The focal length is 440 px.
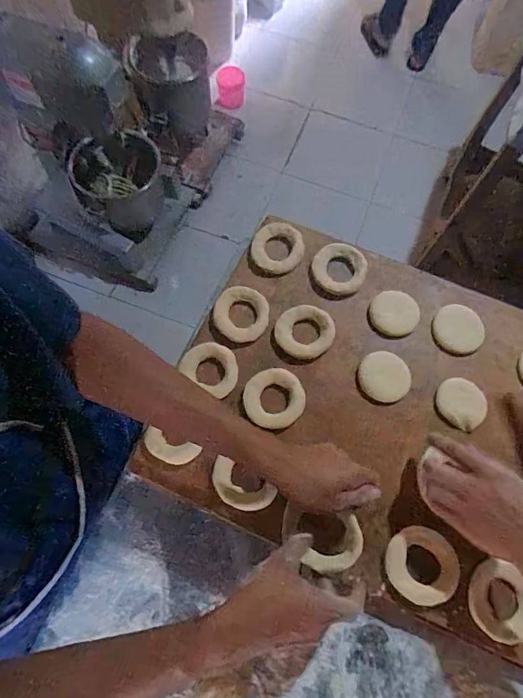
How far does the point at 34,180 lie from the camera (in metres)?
1.52

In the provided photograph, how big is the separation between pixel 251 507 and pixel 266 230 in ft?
1.29

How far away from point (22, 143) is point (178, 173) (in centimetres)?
56.7

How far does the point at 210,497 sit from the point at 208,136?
6.139 ft

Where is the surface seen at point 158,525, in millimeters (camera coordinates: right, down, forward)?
(-124, 212, 522)

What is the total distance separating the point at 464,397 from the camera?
553 millimetres

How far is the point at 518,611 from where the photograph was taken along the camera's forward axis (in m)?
0.48

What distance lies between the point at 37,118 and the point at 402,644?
1.68 metres

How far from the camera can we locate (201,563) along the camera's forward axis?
509mm

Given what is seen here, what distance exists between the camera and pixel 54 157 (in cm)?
149.5

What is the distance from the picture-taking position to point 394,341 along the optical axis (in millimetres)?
591

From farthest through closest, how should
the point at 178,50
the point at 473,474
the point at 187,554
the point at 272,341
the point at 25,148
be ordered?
the point at 178,50 → the point at 25,148 → the point at 272,341 → the point at 187,554 → the point at 473,474

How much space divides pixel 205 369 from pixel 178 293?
1.34m

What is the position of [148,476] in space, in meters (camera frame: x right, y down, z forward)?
(-0.139, 0.156, 0.533)

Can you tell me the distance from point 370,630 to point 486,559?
0.504 feet

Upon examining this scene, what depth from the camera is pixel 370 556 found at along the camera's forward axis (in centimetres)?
49.3

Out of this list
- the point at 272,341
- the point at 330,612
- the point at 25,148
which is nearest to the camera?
the point at 330,612

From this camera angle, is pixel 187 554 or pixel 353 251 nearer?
pixel 187 554

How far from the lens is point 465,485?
452 mm

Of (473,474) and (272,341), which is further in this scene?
(272,341)

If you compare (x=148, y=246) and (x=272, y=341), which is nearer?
(x=272, y=341)

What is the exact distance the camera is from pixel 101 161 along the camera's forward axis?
150.9 centimetres

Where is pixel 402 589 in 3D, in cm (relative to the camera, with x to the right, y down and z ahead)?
(15.7, 26.8, 48.4)
